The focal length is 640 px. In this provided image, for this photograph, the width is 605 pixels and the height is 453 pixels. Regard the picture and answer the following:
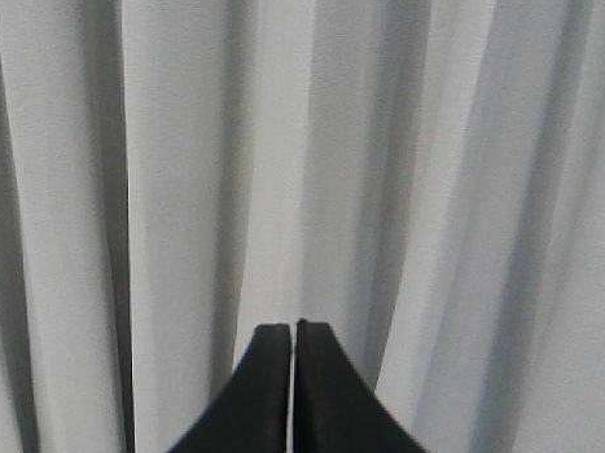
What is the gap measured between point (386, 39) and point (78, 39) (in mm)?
234

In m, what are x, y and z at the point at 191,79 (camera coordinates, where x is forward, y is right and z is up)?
(0.478, -0.084, 0.111)

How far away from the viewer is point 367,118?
0.473 meters

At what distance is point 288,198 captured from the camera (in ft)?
1.557

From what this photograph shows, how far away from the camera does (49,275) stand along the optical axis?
549mm

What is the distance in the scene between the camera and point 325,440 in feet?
0.252

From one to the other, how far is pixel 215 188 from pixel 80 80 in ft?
0.440

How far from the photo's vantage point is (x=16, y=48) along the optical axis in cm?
48.0

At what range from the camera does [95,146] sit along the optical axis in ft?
1.720

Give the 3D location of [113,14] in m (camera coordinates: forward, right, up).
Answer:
(0.495, -0.148, 0.165)

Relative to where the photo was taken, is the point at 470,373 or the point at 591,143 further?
the point at 470,373

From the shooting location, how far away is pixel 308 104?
44.6 centimetres

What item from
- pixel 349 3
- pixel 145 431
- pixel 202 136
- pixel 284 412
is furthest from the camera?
pixel 145 431

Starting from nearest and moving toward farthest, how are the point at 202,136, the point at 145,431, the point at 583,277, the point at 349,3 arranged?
1. the point at 349,3
2. the point at 583,277
3. the point at 202,136
4. the point at 145,431

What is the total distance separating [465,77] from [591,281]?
173mm

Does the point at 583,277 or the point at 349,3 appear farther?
the point at 583,277

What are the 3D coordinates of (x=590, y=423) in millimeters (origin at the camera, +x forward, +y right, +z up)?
(490, 215, -148)

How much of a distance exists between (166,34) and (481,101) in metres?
0.227

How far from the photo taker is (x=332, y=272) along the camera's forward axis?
0.514m

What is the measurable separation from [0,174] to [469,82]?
409 mm

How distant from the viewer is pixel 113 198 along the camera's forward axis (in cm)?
55.7

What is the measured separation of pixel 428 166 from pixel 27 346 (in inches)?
18.01

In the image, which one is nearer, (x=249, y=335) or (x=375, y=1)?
(x=375, y=1)
